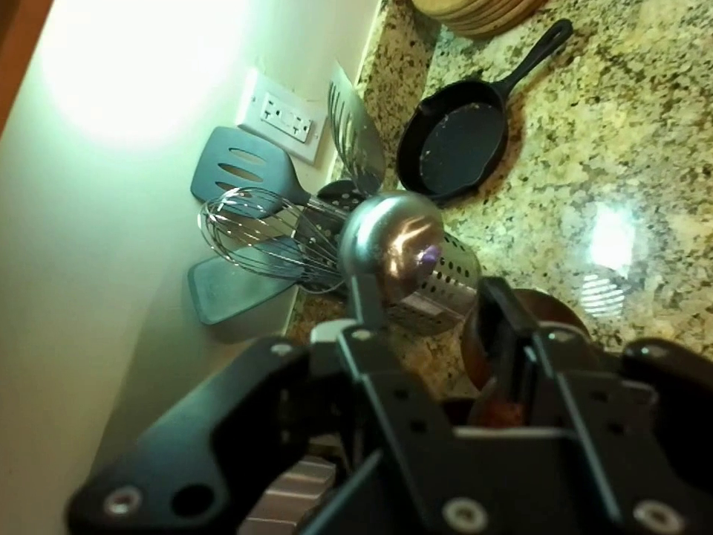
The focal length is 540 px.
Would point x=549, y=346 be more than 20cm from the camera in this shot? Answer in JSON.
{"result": false}
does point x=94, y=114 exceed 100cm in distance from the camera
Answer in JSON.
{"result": false}
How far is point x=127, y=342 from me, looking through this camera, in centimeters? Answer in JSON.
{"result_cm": 53.0}
